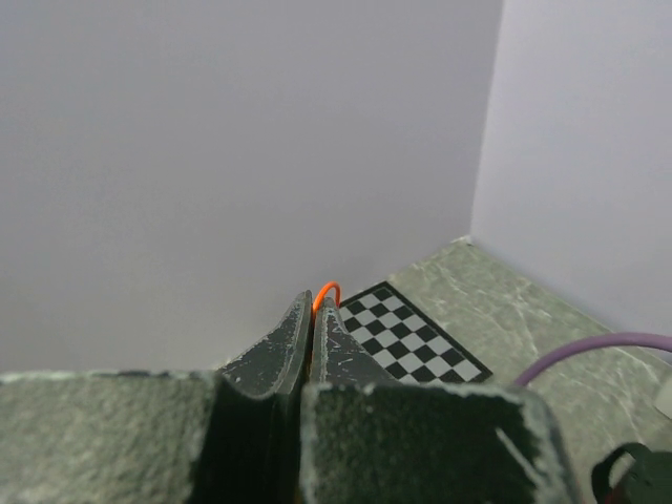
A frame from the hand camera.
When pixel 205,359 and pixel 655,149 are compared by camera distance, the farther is pixel 205,359.
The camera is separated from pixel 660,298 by 75.2 centimetres.
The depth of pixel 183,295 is 71.4 centimetres.
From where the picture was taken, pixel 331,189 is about 77.7 centimetres away.
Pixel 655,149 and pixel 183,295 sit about 83.1 centimetres from each other.
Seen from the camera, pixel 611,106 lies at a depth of 70.0 centimetres.
